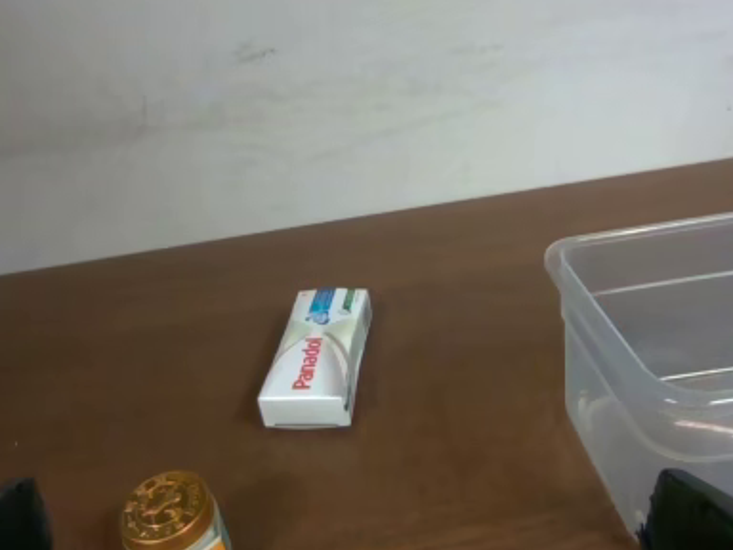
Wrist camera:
(1) Does the gap between the lens and the point at (77,529) exceed 8 inches? True or false?
Solution: True.
(2) closest to cam between the point at (75,352) and the point at (411,188)? Tell me briefly.
Solution: The point at (75,352), it seems.
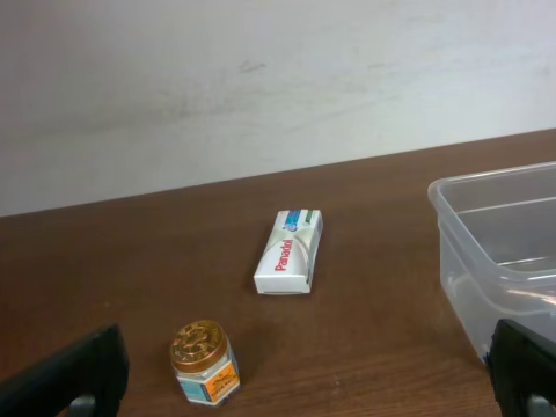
(3) Does the gap between the lens and the point at (520,277) exceed 5.3 inches? True or false?
Solution: True.
(4) closest to cam between the point at (143,159) and the point at (236,381)? Tell me briefly.
Solution: The point at (236,381), it seems.
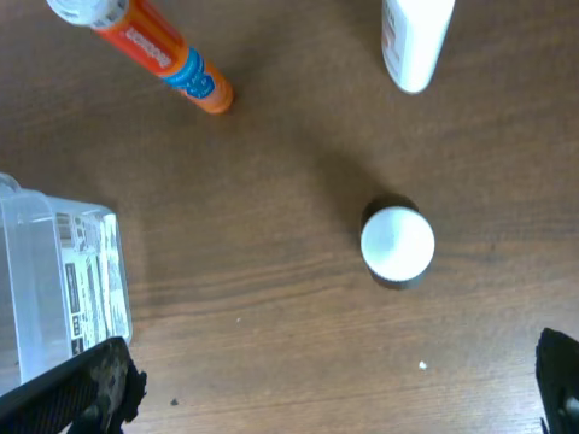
(5) Does the gap between the lens and the point at (198,276) exceed 6.1 inches? True or false?
Solution: True.
(6) closest to cam between the point at (401,350) and the point at (76,54)? Tell me briefly.
Solution: The point at (401,350), it seems.
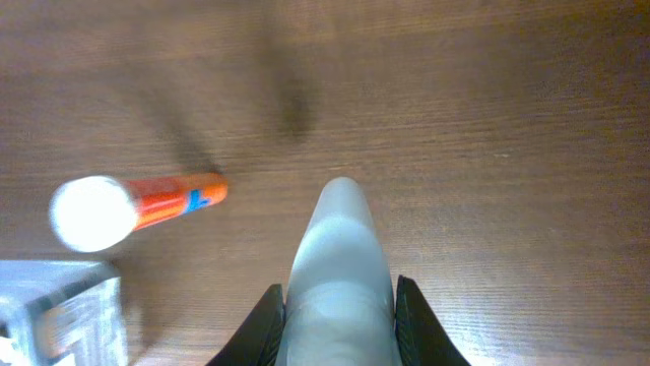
(7) Does the gap between the lens and the point at (102,80) exceed 20 inches? True or false?
Solution: False.
